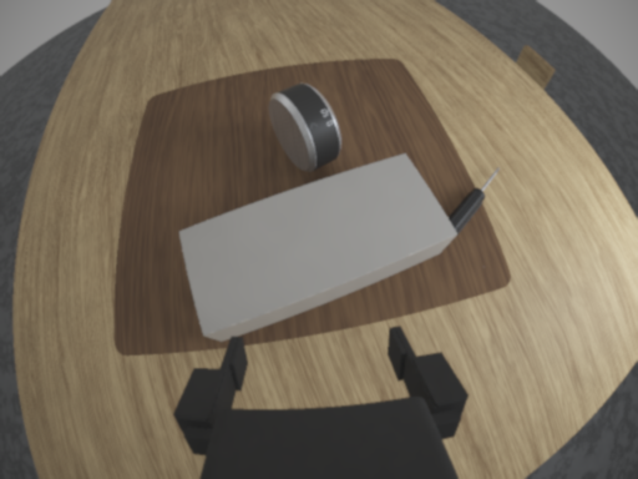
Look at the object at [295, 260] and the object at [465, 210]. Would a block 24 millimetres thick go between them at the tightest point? nope
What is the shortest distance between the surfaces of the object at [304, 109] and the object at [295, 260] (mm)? 21 millimetres
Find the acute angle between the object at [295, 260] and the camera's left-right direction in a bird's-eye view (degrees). 22 degrees
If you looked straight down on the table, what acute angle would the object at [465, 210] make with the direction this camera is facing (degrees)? 47 degrees
